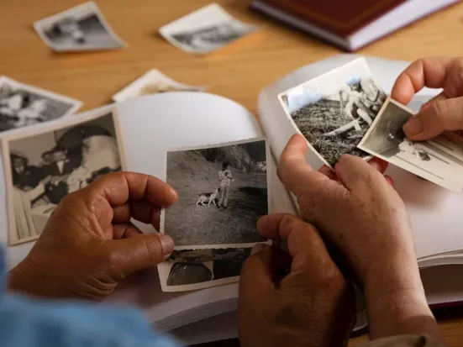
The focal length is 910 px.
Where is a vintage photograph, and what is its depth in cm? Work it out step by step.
Position in the image: (55, 168)
Opposite edges: (8, 210), (114, 114)
Span in the image = √((114 − 8)² + (210 − 114)²) = 143 px
Real span ≈ 10.9 cm
Distance from the camera = focal length × real span / span in the image = 910 × 10.9 / 143 = 69.4 cm
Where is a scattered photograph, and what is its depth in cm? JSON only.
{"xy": [421, 155], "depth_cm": 66.3}
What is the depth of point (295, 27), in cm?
86.1
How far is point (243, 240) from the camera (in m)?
0.628
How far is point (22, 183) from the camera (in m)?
0.680
